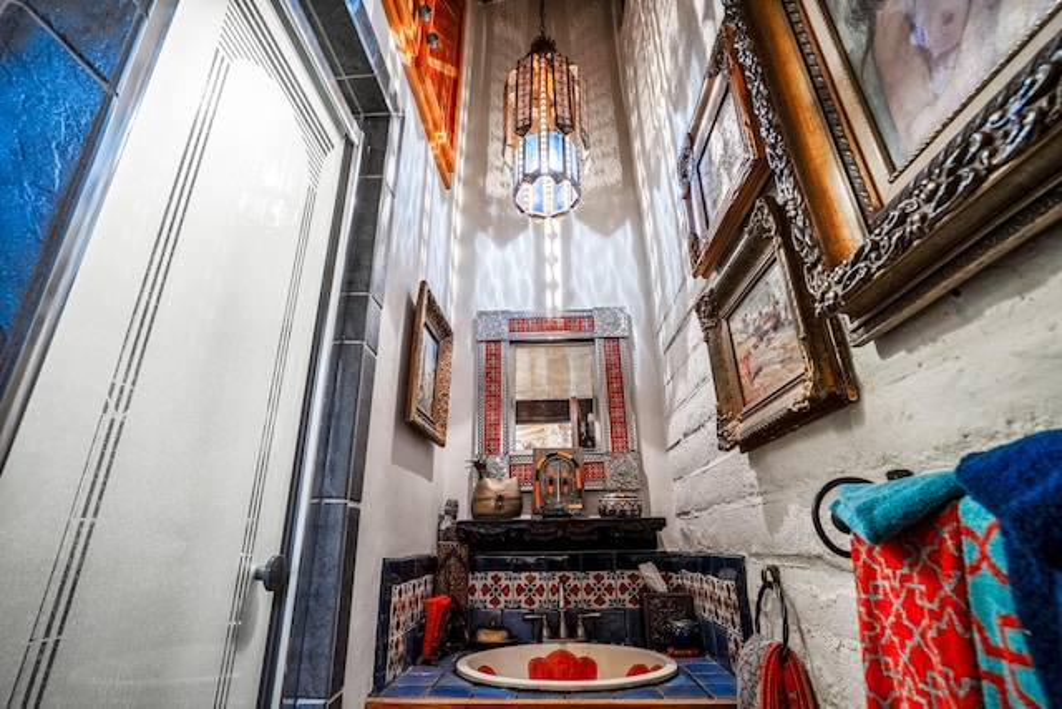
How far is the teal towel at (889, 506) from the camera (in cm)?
45.9
